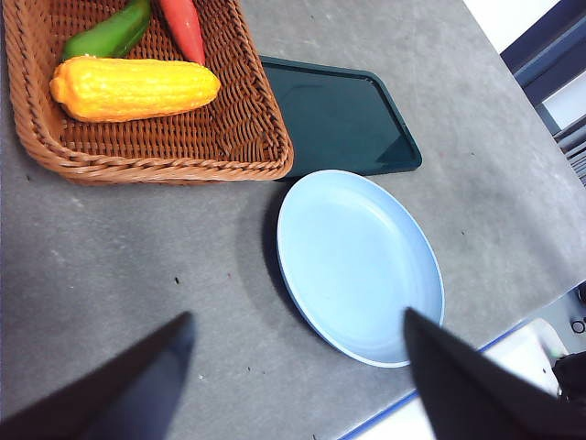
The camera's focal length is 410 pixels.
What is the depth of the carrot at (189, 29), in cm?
39.6
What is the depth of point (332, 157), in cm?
48.1
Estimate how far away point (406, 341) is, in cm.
11.5
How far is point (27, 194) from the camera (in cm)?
28.7
